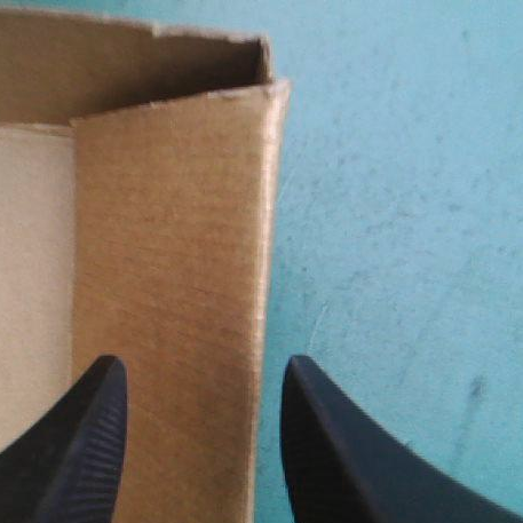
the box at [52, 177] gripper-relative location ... 2 inches left, 1 inch up and 5 inches forward.
